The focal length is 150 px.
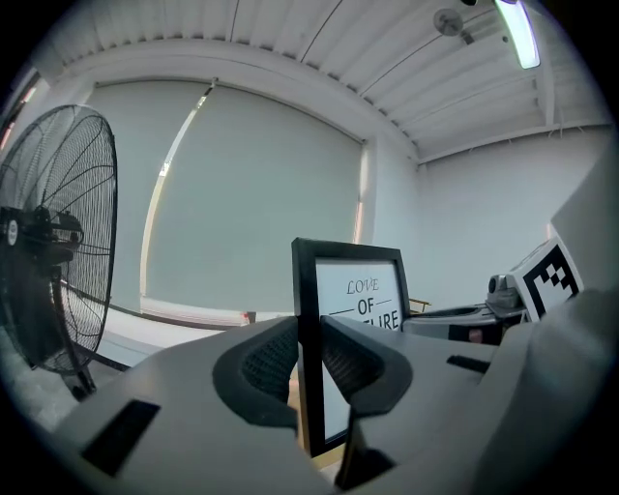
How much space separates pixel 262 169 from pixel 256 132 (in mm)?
427

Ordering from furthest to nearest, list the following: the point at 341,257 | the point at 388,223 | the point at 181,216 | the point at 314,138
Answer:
1. the point at 388,223
2. the point at 314,138
3. the point at 181,216
4. the point at 341,257

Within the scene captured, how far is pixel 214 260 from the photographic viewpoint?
1085mm

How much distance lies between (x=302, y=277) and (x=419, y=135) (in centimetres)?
304.5

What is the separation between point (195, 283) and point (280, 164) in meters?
1.327

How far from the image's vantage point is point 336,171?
5.247 feet

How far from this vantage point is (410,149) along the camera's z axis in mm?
1867

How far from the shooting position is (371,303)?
13.7 cm

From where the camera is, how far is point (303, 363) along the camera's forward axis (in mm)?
102

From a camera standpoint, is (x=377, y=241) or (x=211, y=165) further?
(x=377, y=241)

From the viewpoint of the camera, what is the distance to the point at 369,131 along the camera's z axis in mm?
1642

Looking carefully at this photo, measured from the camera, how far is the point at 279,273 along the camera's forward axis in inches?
52.39

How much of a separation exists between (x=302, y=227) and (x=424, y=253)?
2.027 meters

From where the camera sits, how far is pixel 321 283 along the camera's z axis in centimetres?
12.3

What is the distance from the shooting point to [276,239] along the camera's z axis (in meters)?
1.316

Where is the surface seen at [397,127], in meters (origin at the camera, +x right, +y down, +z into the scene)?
(1.347, -1.872, 1.704)

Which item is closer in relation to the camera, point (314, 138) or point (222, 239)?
point (222, 239)

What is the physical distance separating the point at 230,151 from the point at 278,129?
1.859ft

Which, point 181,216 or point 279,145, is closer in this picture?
point 181,216

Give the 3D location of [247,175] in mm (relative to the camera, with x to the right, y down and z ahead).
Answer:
(-574, -643, 1182)

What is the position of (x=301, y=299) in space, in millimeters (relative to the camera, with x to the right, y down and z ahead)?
(-8, 42, 113)

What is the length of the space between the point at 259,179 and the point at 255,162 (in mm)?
172

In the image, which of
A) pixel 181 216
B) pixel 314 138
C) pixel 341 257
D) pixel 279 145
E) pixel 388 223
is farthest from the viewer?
pixel 388 223
